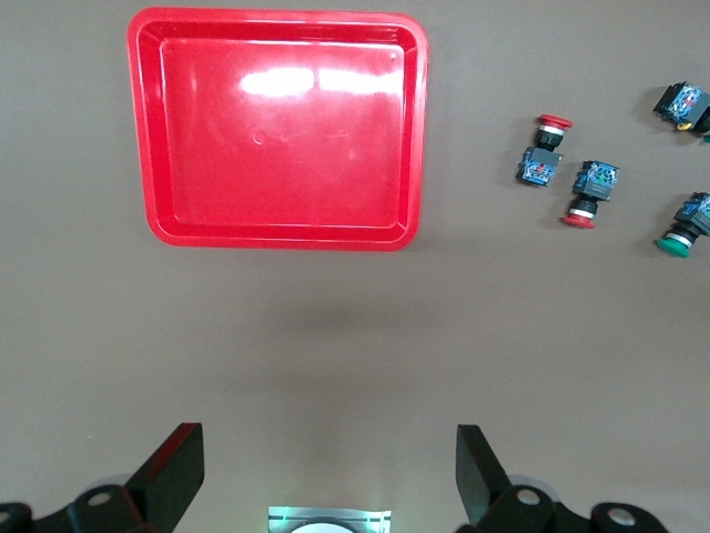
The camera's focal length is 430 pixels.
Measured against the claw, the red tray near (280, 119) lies left.
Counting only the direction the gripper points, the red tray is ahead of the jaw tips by 36.8 cm.
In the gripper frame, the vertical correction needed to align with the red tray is 21.2 cm up.
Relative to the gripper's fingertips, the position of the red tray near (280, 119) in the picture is higher.
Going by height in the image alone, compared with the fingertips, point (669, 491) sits lower.
